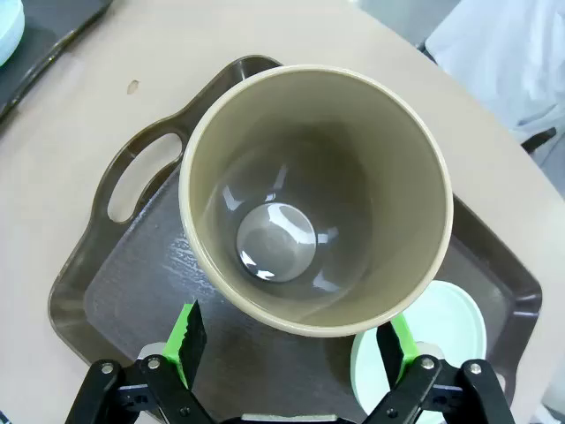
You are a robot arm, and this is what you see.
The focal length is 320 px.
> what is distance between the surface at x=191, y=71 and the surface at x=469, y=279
33.1 cm.
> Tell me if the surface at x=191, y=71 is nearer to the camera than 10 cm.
No.
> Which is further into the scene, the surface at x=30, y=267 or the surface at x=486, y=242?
The surface at x=486, y=242.
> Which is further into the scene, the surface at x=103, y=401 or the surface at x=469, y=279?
The surface at x=469, y=279.
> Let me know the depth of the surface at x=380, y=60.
29.9 cm.
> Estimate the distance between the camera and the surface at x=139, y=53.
26.9 cm.
